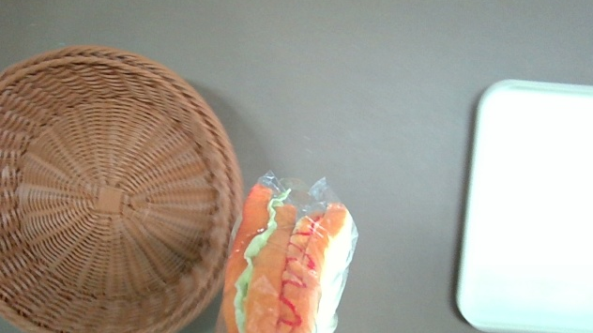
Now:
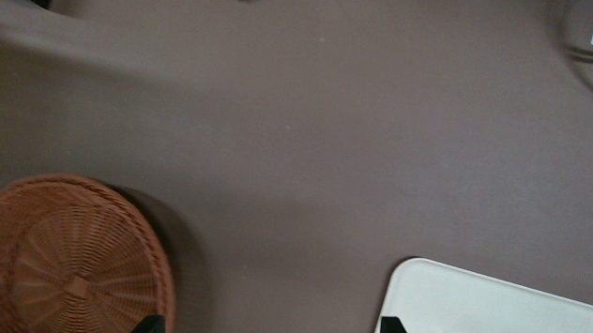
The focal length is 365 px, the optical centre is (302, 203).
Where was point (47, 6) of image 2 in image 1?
out of view
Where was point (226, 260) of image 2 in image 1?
[285, 134]
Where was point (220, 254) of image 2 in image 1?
[276, 129]
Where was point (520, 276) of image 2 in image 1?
out of view
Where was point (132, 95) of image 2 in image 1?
out of view
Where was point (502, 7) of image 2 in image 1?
out of view
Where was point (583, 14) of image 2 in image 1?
out of view
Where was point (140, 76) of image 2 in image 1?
out of view
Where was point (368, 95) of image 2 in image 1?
out of view
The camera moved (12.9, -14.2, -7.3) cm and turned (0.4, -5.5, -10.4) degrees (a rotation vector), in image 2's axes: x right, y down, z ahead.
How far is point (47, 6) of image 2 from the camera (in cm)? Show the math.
In image 1: out of view, so can't triangulate
Depth by eye ≈ 47.8 cm
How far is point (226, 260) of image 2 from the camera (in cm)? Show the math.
In image 1: (285, 134)
Lens distortion: small
Corrected for the turn = (285, 134) rotated by (-0.4, 5.5, 10.4) degrees = (332, 138)
Shift in y = 138 - 260 = -122 px
Pixels from centre = 138 - 203 = -65 px
Depth = (focal length * move down - pixels from centre * move ahead) / shift = (365 * (-14.2) - (-65) * (-7.3)) / (-122) = (-5183 - 474.5) / (-122) = -5657.5 / (-122) = 46.4 cm
